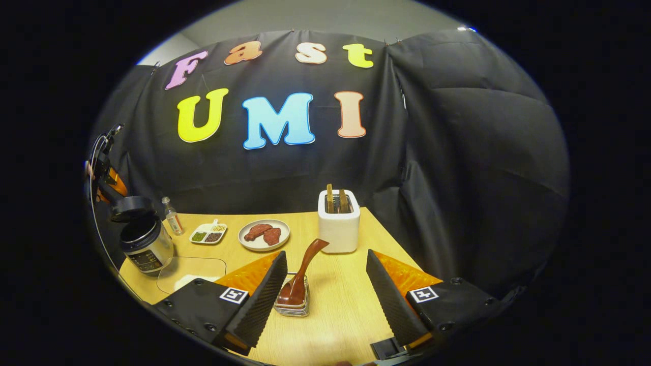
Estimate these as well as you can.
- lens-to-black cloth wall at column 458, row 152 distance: 553 mm
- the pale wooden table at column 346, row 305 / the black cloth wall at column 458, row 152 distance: 789 mm
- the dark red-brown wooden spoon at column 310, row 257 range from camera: 273 mm
